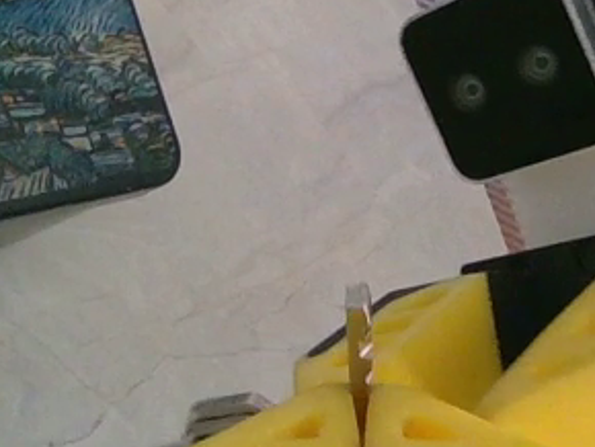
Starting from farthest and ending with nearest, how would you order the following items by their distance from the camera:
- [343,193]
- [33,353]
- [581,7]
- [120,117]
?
[343,193], [33,353], [120,117], [581,7]

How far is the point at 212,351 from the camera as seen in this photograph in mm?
395

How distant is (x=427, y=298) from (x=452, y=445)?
8.6 centimetres

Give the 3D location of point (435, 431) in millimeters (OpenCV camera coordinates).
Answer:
(14, 20, 81)

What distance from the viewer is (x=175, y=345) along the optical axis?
379mm

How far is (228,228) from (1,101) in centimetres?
20.1

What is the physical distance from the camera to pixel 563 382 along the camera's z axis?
9.8 centimetres

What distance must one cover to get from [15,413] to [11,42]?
142 mm

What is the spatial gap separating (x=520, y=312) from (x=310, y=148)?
1.133 feet

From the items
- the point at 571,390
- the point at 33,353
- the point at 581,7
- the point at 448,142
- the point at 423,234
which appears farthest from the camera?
the point at 423,234

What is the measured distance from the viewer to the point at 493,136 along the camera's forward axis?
0.579 feet

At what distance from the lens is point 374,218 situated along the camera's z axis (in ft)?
1.780

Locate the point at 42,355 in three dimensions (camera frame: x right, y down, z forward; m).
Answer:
(-0.098, 0.050, 0.326)

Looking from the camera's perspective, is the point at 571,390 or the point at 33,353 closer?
the point at 571,390

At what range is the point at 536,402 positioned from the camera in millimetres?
97

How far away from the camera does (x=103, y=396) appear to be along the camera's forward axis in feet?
1.126

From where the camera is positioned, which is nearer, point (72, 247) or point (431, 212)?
point (72, 247)

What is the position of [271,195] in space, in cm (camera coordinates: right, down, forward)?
(-1.4, -1.7, 46.2)

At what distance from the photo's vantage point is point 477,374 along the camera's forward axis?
0.150m

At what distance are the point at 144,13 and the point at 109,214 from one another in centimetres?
11.6

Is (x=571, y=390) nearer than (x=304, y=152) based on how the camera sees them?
Yes

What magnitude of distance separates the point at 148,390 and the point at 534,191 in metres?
0.226

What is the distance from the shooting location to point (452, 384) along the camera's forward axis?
14.2 centimetres
